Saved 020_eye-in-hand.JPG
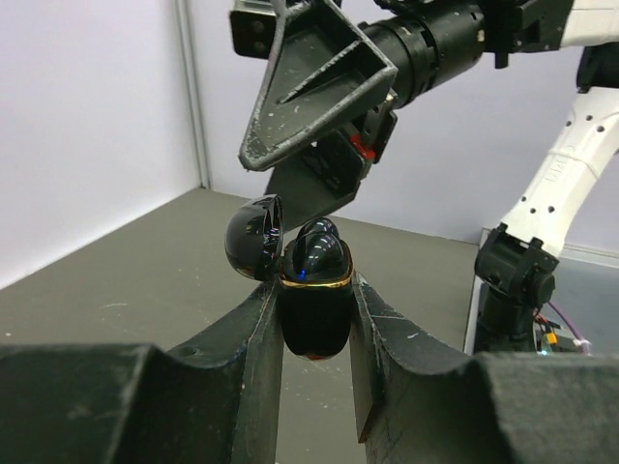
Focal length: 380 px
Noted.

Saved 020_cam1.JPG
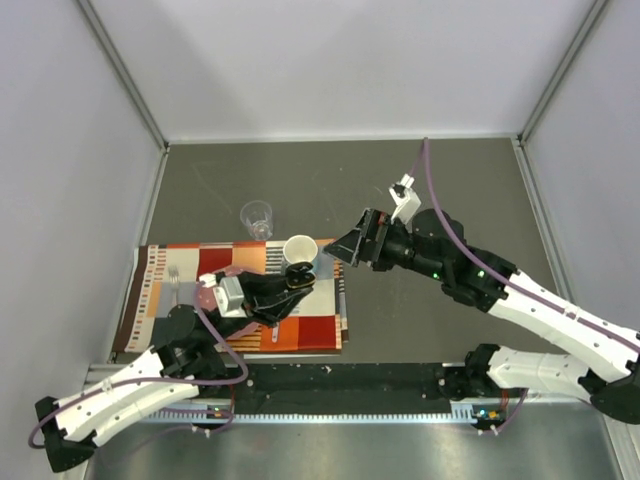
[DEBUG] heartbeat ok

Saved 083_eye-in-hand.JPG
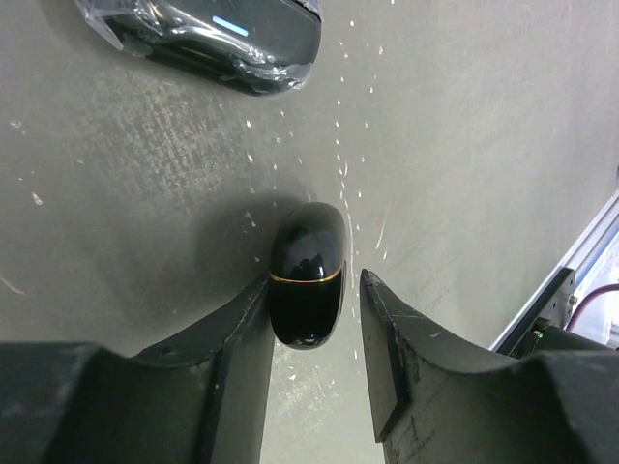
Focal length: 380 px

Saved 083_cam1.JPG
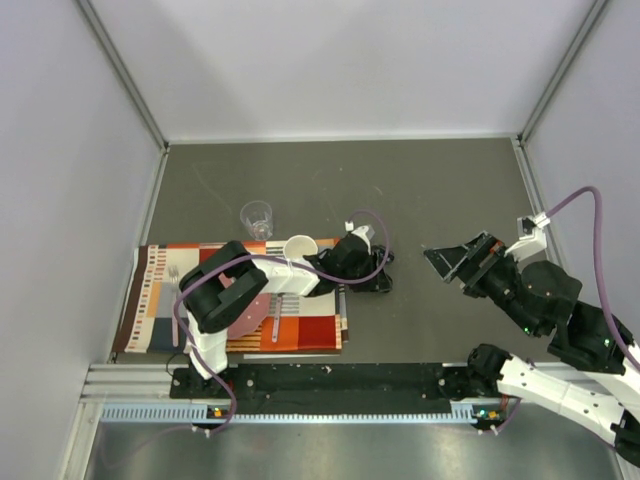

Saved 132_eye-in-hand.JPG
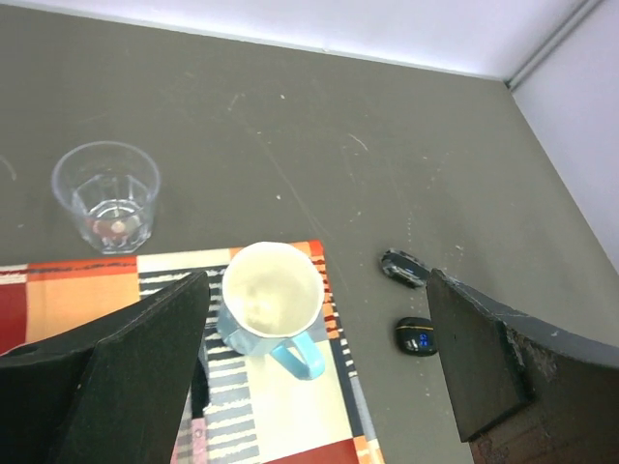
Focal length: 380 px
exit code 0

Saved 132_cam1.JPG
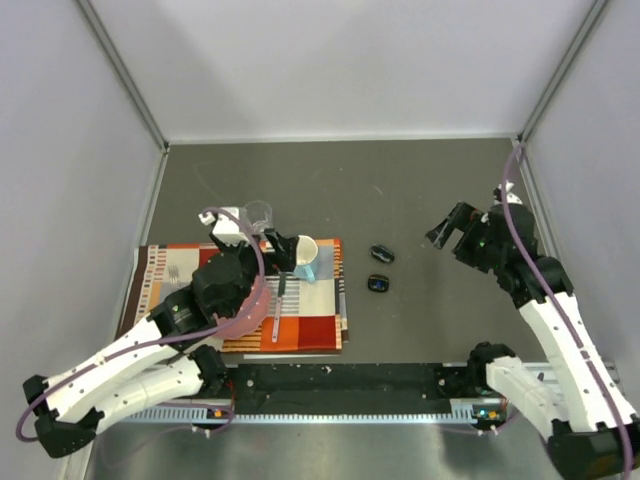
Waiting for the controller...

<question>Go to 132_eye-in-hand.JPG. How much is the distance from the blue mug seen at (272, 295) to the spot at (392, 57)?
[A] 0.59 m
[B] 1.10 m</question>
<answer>A</answer>
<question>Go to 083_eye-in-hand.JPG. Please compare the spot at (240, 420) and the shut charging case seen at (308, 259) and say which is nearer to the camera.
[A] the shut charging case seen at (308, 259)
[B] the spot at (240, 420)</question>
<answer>B</answer>
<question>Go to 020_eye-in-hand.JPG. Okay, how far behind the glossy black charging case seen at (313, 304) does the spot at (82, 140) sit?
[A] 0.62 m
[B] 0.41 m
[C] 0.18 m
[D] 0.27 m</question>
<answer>A</answer>
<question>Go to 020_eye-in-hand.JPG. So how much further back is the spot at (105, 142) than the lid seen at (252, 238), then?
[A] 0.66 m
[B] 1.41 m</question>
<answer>A</answer>
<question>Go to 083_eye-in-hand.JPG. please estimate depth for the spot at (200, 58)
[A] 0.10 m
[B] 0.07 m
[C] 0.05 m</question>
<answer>A</answer>
